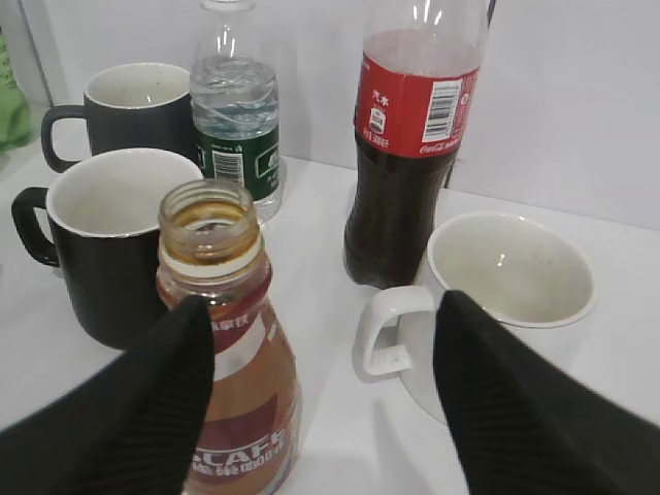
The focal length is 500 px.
Input: how about the bottle at (x=232, y=351), is it farther than 35 cm from the camera
Output: no
Input: Estimate how far from the lens point (x=414, y=355) is. In cm, please. Reply in plain English.
Output: That's 24.4 cm.
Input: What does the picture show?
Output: Dark gripper fingers reach toward a white surface holding three mugs, a brown-tinted Nescafe bottle, a clear bottle with a green label and a cola bottle.
Input: How much is the distance from point (x=24, y=364) to the bottle at (x=232, y=351) in cm? Reply in plain English.
Output: Looks like 17.6 cm.
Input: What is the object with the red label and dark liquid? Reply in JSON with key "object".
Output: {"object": "cola bottle"}
